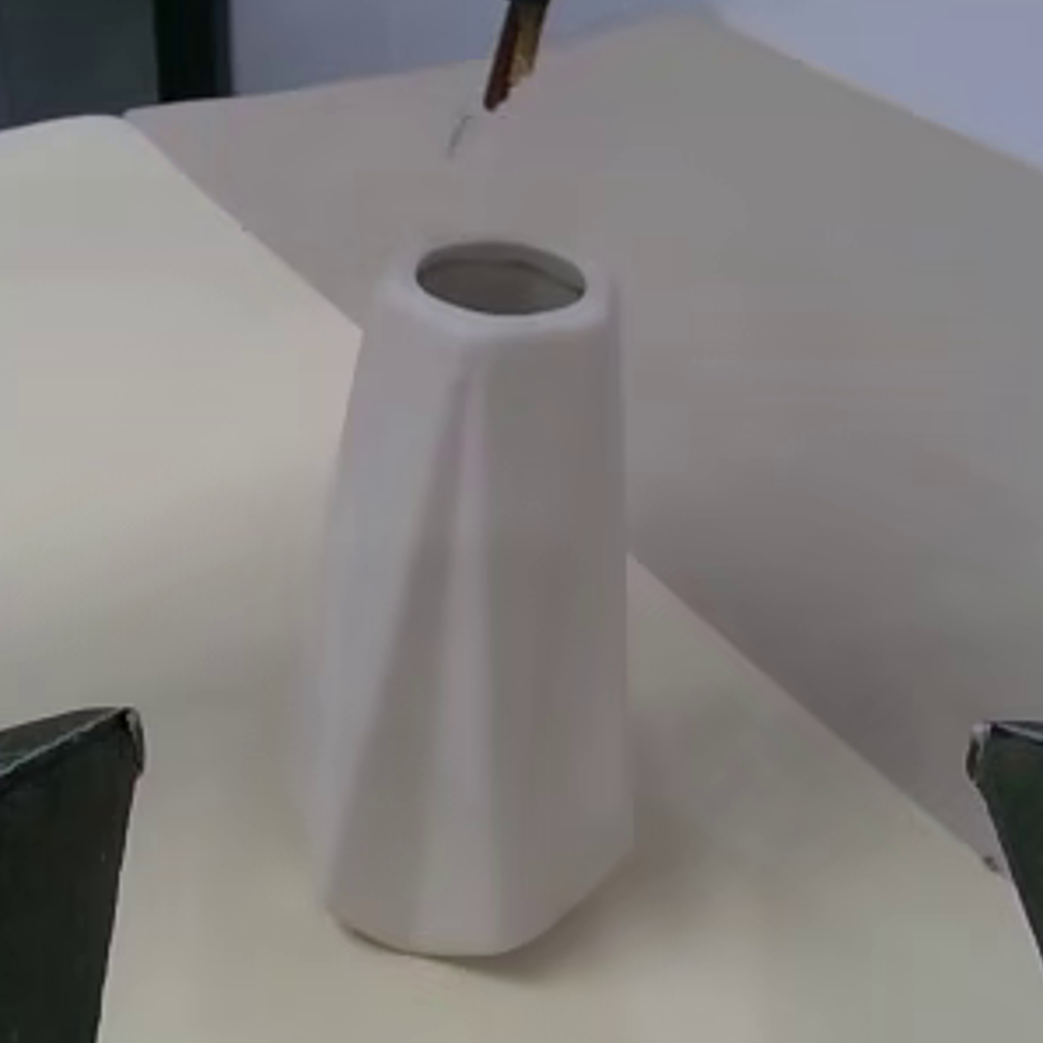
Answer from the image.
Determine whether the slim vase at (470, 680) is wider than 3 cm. yes
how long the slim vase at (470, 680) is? 14.8 cm
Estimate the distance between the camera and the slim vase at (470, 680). 26.4 cm
